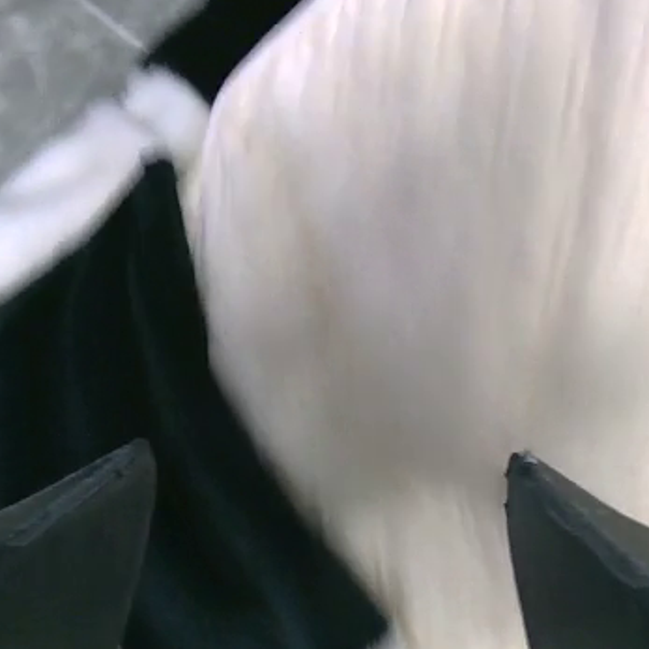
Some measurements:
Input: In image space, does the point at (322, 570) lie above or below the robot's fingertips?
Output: below
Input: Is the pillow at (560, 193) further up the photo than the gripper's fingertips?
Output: yes
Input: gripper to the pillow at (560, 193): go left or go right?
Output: right
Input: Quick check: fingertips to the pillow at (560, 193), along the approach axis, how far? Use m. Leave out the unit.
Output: 0.055
